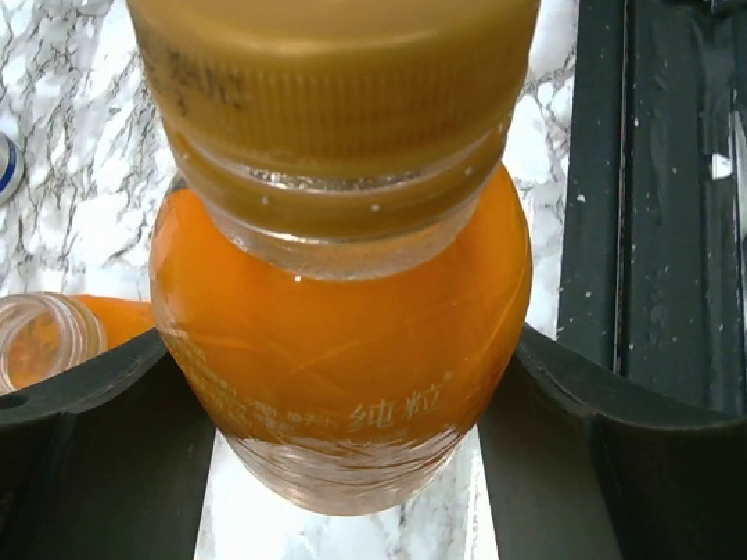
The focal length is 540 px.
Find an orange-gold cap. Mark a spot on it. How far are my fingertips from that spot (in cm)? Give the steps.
Where the fingertips would meet: at (349, 302), depth: about 14.9 cm
Orange-gold cap: at (330, 36), depth: about 4.1 cm
Forward = object depth - fingertip depth = 4.1 - 14.9 = -10.8 cm
Right of the fingertips: about 0.3 cm
Down from the fingertips: about -3.4 cm
Distance = sqrt(forward^2 + right^2 + down^2) = sqrt((-10.8)^2 + 0.3^2 + (-3.4)^2) = 11.3 cm
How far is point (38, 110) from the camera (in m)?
0.327
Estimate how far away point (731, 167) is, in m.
0.321
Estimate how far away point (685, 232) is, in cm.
31.0
